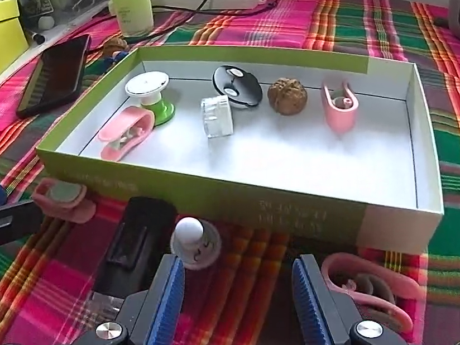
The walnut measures 0.028 meters across.
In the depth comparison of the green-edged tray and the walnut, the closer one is the green-edged tray.
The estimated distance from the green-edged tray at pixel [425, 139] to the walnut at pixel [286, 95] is 0.099 meters.
